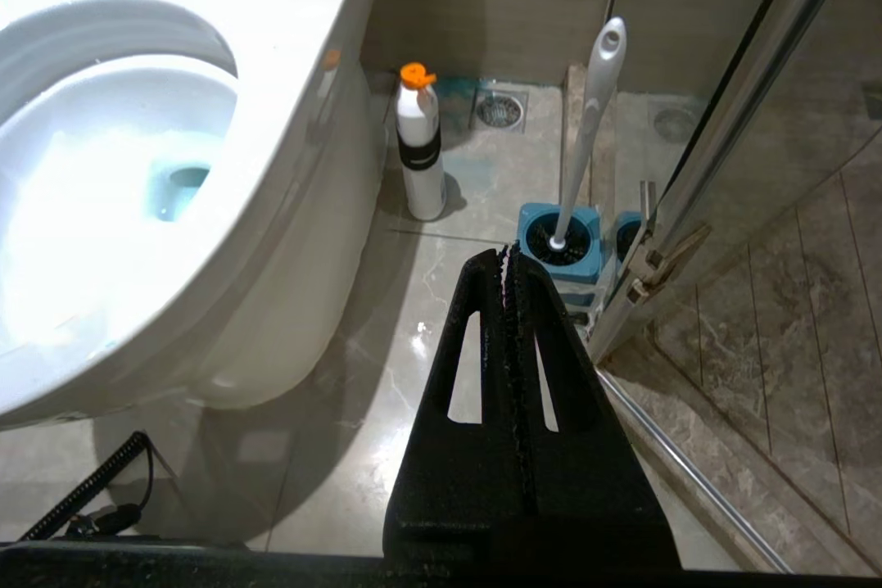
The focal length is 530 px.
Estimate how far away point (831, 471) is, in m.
0.669
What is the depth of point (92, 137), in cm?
57.3
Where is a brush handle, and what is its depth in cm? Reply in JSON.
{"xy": [608, 48], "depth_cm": 41.6}
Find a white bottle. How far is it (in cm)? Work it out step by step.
Position in the image: (416, 97)
Opposite edges: (399, 143), (440, 140)
Size in the image = √((440 − 399)² + (143 − 140)²) = 41 px
Actual size ≈ 5.5 cm
Distance = focal length × actual size / size in the image = 530 × 5.5 / 41 = 71.1 cm
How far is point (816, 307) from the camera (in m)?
0.769
